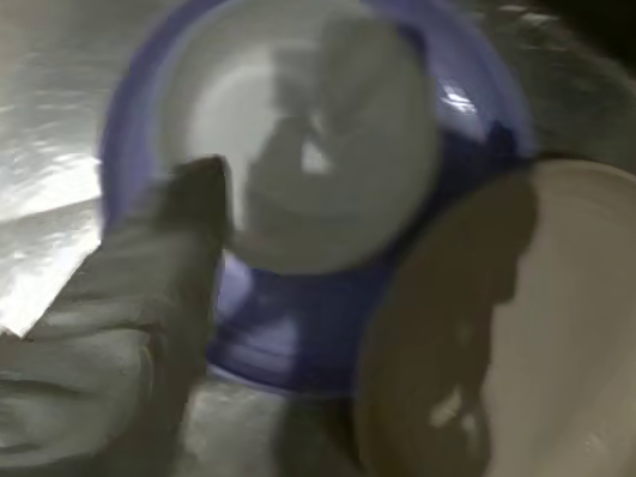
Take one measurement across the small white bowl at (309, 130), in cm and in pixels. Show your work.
True size ≈ 12.1 cm
Opposite edges: (211, 14), (397, 234)
Size in the image = √((397 − 211)² + (234 − 14)²) = 288 px
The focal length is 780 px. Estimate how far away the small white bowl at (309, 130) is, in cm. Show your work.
Distance from the camera = focal length × true size ÷ size in the image = 780 × 12.1 ÷ 288 = 32.8 cm
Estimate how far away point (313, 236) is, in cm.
33.6
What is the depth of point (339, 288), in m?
0.353
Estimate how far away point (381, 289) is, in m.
0.353
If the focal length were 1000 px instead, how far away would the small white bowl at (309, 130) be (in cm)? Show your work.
Distance from the camera = focal length × true size ÷ size in the image = 1000 × 12.1 ÷ 288 = 42.0 cm
